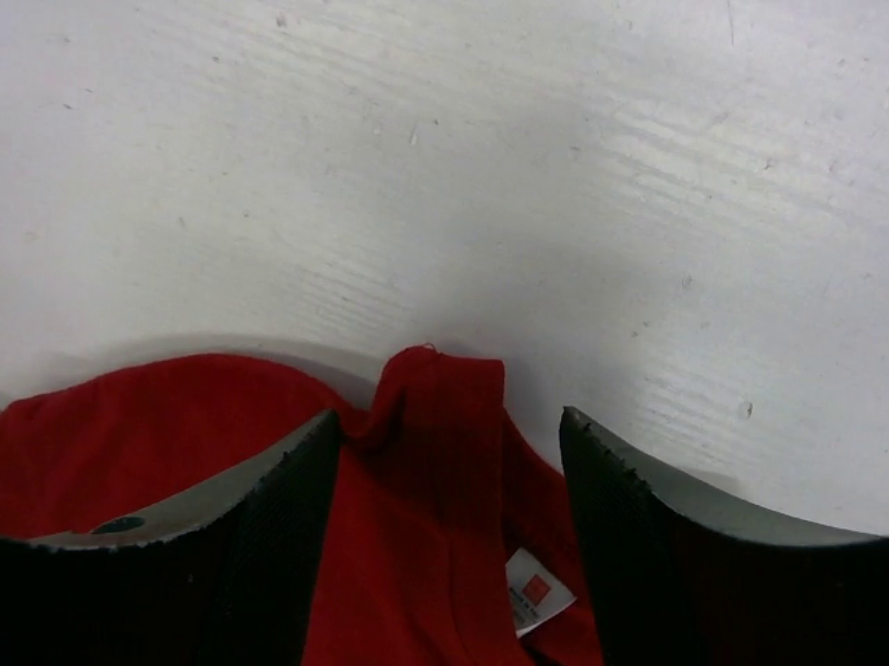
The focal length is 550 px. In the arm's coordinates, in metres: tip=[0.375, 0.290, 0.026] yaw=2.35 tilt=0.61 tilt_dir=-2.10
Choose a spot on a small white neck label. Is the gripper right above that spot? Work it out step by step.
Small white neck label: pixel (535, 590)
Going straight down, the gripper lands at: (453, 402)
Offset right in the image ~ 0.025 m
Offset up in the image ~ -0.057 m
Image right, in the arm's axes = (cos(yaw), sin(yaw)) = (cos(2.35), sin(2.35)) = (-0.703, 0.711)
Image up, in the arm's axes = (-sin(yaw), cos(yaw)) = (-0.711, -0.703)
Move = offset right * image right + offset up * image up = 0.025 * (-0.703, 0.711) + (-0.057) * (-0.711, -0.703) = (0.023, 0.058) m
Target = tip + move = (0.375, 0.290) + (0.023, 0.058) = (0.398, 0.348) m
Length of the move = sqrt(0.023**2 + 0.058**2) = 0.062 m
Lined up (within 0.02 m)? 0.062 >= 0.02, so no
